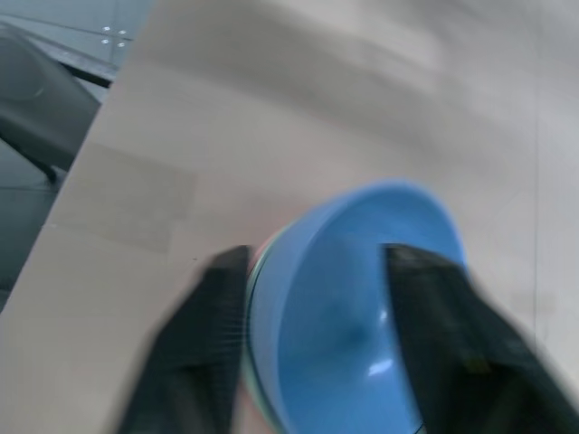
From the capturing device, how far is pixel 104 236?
0.697 feet

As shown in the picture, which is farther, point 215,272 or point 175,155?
point 175,155

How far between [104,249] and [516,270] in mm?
355

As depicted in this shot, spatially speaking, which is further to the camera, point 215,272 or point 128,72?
point 128,72

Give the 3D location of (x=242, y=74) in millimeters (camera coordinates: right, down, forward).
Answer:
(-32, -106, 265)

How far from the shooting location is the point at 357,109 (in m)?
0.30

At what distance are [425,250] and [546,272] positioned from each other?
35.8cm

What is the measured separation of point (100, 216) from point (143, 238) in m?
0.03

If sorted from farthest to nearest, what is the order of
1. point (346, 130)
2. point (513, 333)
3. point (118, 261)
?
point (346, 130) > point (118, 261) > point (513, 333)

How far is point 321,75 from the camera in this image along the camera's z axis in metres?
0.29

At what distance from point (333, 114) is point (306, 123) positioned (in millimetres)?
27

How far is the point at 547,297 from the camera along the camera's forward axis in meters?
0.35

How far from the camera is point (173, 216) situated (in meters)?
0.23

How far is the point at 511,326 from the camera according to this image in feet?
0.21

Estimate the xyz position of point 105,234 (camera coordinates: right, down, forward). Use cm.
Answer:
(-10.8, 1.1, 21.3)

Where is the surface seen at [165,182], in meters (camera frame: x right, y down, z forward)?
(-0.078, -0.023, 0.232)

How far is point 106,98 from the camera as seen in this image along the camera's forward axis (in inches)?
8.95

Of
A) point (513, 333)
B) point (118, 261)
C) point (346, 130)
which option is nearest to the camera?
point (513, 333)

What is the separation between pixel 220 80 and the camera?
0.26 meters

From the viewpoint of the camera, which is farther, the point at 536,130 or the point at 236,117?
the point at 536,130

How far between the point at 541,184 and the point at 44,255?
45.0cm

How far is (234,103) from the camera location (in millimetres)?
259

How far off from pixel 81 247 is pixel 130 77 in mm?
116
